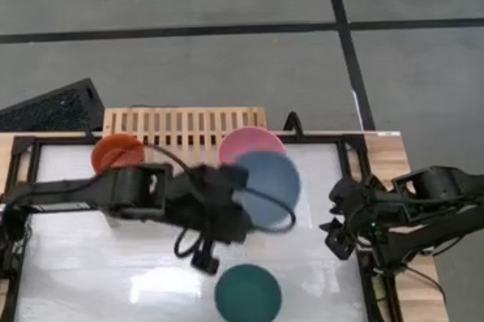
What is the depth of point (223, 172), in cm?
68.5
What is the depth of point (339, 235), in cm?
74.2
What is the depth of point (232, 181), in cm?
66.4
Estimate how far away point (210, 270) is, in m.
0.670
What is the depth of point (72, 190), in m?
0.612
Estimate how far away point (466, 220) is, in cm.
80.5
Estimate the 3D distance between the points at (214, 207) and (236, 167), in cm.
7.9
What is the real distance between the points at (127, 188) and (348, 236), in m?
0.424
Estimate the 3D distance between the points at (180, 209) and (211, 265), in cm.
13.5
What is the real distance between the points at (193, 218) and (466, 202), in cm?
40.5
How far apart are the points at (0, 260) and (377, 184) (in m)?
0.786
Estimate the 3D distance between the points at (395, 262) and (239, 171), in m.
0.468
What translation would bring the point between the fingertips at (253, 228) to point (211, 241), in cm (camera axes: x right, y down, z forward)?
-7.8, 1.8, -4.8
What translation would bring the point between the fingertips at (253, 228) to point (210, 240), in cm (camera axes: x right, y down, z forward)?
-8.0, 1.6, -5.1
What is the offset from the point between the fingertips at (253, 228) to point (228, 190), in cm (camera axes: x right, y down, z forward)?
-5.0, -6.6, -5.3
